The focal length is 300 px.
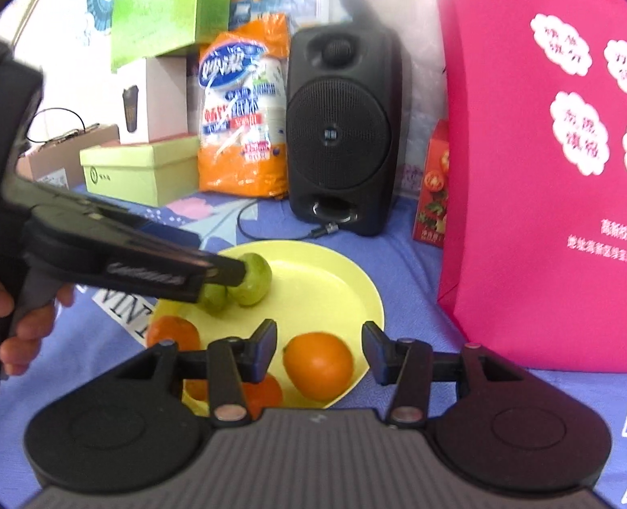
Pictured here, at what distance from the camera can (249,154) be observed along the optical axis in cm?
40.4

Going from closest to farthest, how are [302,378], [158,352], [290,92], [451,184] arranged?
[158,352] → [302,378] → [451,184] → [290,92]

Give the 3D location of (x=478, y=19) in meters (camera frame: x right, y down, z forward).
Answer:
(0.145, -0.208, 0.172)

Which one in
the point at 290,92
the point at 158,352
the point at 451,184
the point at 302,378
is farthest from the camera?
the point at 290,92

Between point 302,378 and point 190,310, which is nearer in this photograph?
point 302,378

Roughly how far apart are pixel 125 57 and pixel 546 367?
0.770 m

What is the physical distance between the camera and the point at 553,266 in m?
0.170

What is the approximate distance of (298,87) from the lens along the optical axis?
297mm

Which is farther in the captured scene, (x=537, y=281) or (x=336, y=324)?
(x=336, y=324)

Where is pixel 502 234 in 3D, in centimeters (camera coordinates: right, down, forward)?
(13.1, -1.3, 17.9)

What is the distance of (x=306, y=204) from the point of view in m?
0.367

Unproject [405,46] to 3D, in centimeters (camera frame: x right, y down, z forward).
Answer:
(12.5, -28.6, 32.5)

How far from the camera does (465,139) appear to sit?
0.628 ft

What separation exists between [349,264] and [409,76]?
262mm

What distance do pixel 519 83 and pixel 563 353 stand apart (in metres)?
0.220

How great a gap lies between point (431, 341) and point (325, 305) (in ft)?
0.313

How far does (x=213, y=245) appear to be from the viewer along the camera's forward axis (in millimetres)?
335

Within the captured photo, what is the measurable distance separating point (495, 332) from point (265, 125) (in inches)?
14.68

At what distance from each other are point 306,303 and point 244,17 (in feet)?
1.550

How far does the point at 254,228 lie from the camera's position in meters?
0.363

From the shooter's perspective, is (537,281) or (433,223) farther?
(433,223)

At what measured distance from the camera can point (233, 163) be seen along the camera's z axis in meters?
0.413

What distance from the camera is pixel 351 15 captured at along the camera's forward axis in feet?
0.917
